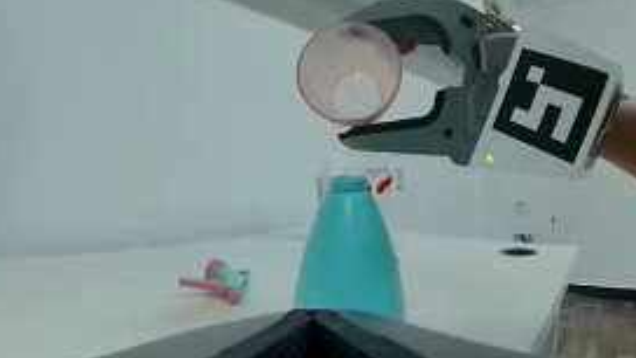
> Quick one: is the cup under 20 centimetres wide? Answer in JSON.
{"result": true}
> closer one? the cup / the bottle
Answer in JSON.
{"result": "bottle"}
